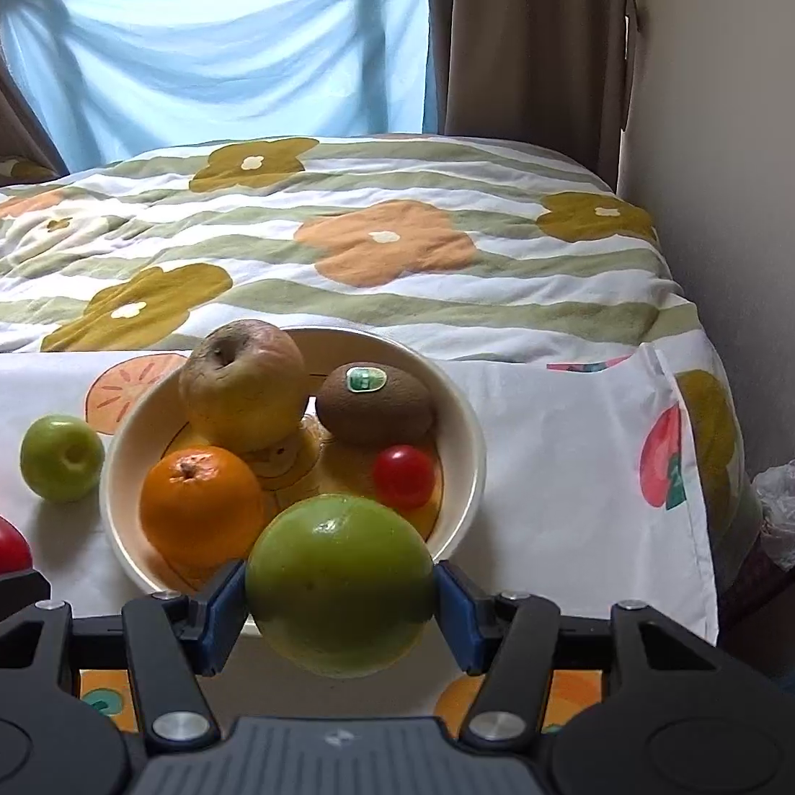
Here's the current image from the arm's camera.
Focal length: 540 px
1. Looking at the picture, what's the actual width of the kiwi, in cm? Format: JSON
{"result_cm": 6.3}
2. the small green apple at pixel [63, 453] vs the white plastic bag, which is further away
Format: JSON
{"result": "white plastic bag"}
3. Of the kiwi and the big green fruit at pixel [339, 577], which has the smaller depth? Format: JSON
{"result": "big green fruit"}
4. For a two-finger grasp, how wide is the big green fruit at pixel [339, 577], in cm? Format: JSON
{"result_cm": 4.5}
